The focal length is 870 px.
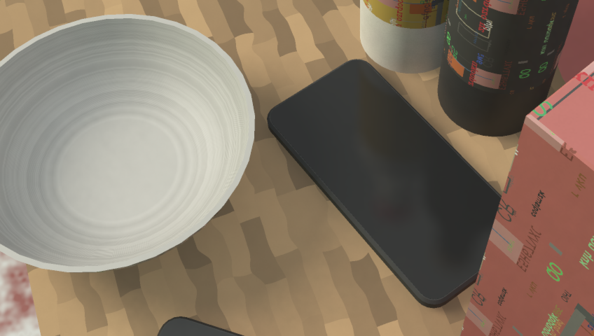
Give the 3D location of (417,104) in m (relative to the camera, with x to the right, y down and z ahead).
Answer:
(0.068, -0.036, 0.488)

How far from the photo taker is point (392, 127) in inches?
18.55

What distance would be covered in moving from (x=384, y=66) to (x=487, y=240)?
4.93 inches

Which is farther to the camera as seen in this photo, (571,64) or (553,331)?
(571,64)

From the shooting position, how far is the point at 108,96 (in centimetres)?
49.4

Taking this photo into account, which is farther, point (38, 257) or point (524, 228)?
point (38, 257)

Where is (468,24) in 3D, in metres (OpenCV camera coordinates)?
(0.081, -0.068, 0.411)

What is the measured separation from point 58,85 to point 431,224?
8.70 inches

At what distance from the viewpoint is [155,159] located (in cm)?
47.4

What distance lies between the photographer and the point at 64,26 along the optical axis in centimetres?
47.9

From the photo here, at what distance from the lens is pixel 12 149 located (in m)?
0.470

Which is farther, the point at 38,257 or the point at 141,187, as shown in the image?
the point at 141,187

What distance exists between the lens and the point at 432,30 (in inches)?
18.42

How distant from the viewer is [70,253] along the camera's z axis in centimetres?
43.5

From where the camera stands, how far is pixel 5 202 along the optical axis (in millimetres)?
451

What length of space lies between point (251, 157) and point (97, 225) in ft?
0.295

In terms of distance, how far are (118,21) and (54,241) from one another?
0.419 ft
